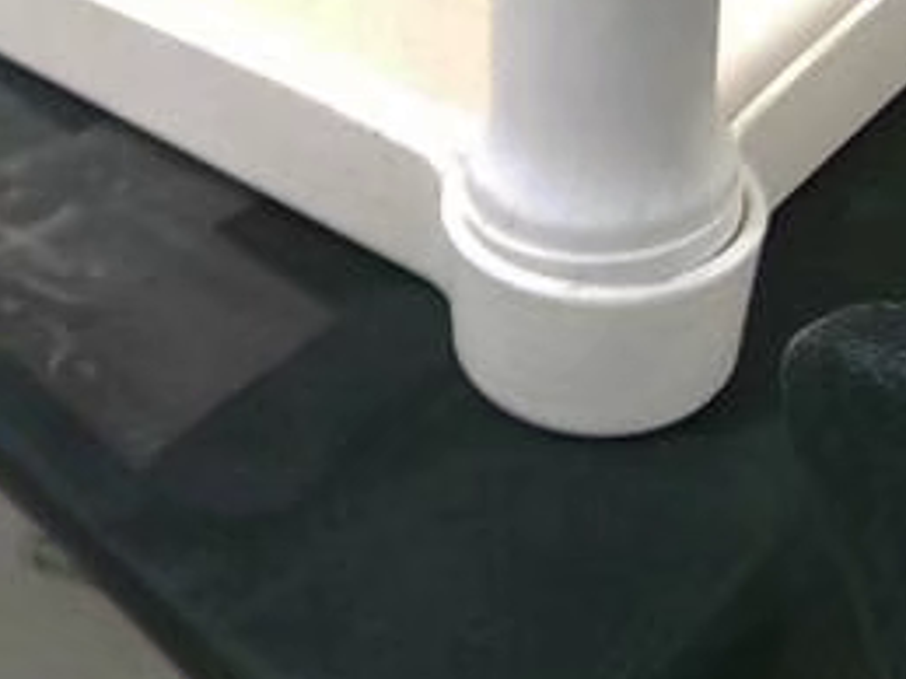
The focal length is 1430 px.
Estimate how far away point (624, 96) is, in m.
0.210
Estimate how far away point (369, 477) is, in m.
0.250
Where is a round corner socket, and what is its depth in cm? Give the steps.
Pixel: (578, 358)
Edges: (453, 308), (747, 301)
Span in pixels = sqrt((747 - 453)^2 + (308 - 301)^2) = 294 px
Real span ≈ 4.7 cm
Distance = focal length * real span / span in pixels = 1430 * 4.7 / 294 = 22.9 cm
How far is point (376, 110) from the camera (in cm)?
27.8
